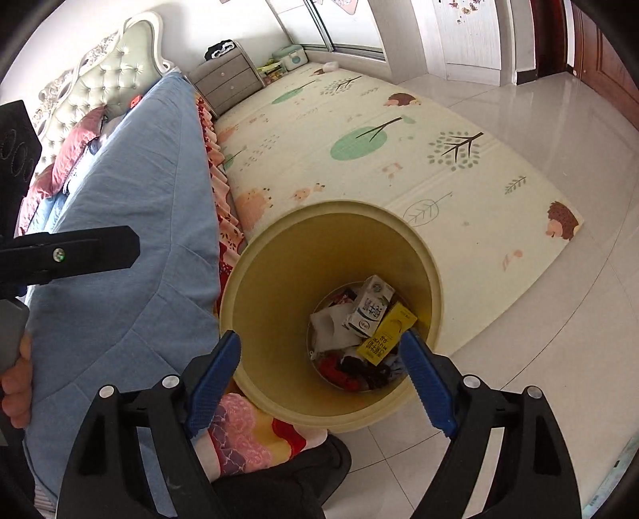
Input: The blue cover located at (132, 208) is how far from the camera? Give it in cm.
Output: Approximately 27.0 cm.
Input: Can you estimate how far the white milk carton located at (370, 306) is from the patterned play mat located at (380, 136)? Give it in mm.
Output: Looks like 614 mm.
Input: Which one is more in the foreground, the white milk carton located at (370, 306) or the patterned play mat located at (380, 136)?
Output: It's the white milk carton.
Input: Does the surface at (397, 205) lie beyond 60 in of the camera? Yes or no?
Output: No
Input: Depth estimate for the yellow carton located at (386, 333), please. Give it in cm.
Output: Depth: 42.9 cm.
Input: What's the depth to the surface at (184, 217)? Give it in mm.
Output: Roughly 384 mm from the viewpoint.
